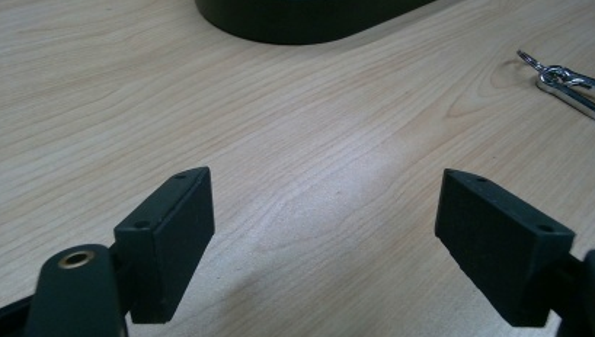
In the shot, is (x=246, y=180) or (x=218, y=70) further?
(x=218, y=70)

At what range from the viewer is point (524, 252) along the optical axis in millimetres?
65

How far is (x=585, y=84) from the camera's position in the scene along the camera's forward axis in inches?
7.32

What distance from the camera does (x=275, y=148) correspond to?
15.8 cm

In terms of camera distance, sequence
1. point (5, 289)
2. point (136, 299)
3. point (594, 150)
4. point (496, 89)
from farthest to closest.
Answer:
point (496, 89)
point (594, 150)
point (5, 289)
point (136, 299)

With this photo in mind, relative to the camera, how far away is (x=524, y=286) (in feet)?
0.21

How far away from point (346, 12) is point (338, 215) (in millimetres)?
143

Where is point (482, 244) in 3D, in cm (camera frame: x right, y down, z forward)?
(4.6, 1.9, 7.8)

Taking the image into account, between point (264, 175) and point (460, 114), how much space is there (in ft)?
0.38

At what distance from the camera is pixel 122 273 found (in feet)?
0.20

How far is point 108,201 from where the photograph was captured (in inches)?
5.34

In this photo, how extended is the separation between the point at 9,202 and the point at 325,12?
0.19 metres

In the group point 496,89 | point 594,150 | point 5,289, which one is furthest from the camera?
point 496,89

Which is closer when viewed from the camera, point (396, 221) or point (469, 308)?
point (469, 308)

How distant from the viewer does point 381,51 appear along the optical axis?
0.21 m

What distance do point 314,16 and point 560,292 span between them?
0.617 ft

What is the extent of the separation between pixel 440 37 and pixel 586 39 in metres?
0.11

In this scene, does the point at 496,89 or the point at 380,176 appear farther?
the point at 496,89

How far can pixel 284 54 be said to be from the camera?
0.21 m

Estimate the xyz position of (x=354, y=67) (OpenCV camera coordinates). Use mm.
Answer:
(36, -64, 201)

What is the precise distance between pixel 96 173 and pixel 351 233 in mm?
119

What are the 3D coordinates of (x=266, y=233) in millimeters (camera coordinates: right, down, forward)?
(-13, 27, 130)

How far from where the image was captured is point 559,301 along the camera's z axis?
0.06m
